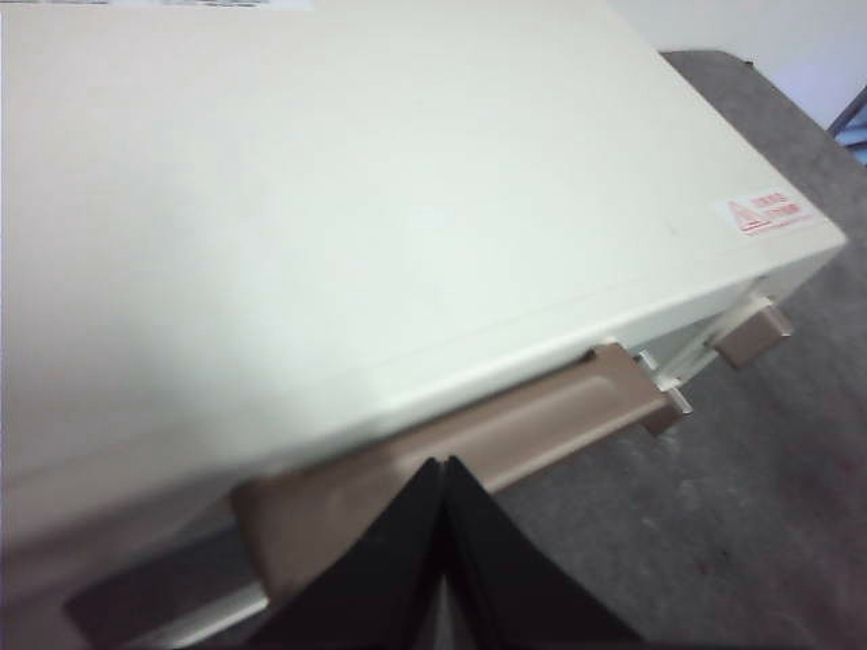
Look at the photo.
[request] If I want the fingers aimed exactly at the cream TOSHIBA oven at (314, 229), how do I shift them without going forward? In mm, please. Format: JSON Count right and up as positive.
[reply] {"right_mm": -39, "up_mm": 34}
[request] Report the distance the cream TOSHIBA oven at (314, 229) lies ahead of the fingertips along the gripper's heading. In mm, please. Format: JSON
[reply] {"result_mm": 77}
